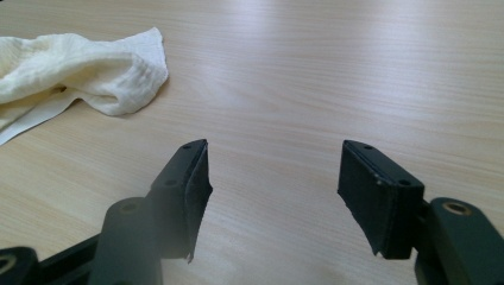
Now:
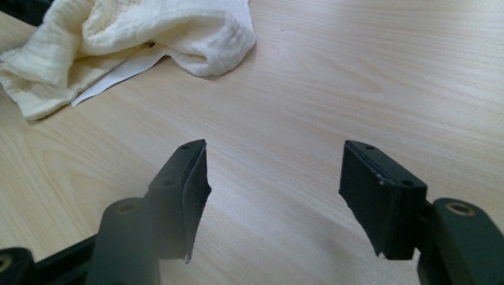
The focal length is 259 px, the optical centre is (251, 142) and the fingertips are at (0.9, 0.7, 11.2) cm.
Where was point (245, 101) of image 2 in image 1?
[158, 134]
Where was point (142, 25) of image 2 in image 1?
[45, 71]
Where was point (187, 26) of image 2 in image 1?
[96, 69]
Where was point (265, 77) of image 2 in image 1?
[178, 109]
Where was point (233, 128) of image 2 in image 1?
[146, 162]
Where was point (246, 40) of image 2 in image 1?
[156, 78]
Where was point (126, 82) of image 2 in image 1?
[34, 129]
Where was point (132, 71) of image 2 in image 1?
[41, 118]
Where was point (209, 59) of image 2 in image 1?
[120, 99]
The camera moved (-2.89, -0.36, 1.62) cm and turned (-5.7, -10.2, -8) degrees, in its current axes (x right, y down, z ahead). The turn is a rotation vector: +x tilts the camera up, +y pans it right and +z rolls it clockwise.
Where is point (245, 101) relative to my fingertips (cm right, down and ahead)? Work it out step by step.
Same point in image 1: (158, 134)
Lens distortion: small
Corrected for the turn = (158, 134) rotated by (5.7, 10.2, 8) degrees = (210, 100)
Shift in x = 210 - 245 = -35 px
Pixels from centre = 210 - 251 = -41 px
Depth = (focal length × move right - pixels from centre × move ahead) / shift = (259 × (-2.89) - (-41) × 1.62) / (-35) = (-748.51 - (-66.42)) / (-35) = -682.09 / (-35) = 19.5 cm
Right of the camera = (x - centre x) × depth / focal length = (245 - 251) × 19.5 / 259 = -0.5 cm
Down from the camera = (y - centre y) × depth / focal length = (101 - 142) × 19.5 / 259 = -3.1 cm
Offset = (right, down, depth) - fingertips = (-0.5, -3.1, 19.5) - (0.9, 0.7, 11.2) = (-1.4, -3.8, 8.3) cm
Is that point where the fingertips would close? no
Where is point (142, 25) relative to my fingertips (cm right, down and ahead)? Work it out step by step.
Same point in image 1: (45, 71)
Lens distortion: small
Corrected for the turn = (45, 71) rotated by (5.7, 10.2, 8) degrees = (118, 29)
Shift in x = 118 - 142 = -24 px
Pixels from centre = 118 - 251 = -133 px
Depth = (focal length × move right - pixels from centre × move ahead) / shift = (259 × (-2.89) - (-133) × 1.62) / (-24) = (-748.51 - (-215.46)) / (-24) = -533.05 / (-24) = 22.2 cm
Right of the camera ≈ -9.5 cm
Down from the camera ≈ -10.1 cm
Offset = (right, down, depth) - fingertips = (-9.5, -10.1, 22.2) - (0.9, 0.7, 11.2) = (-10.4, -10.8, 11.0) cm
Is that point where the fingertips would close? no
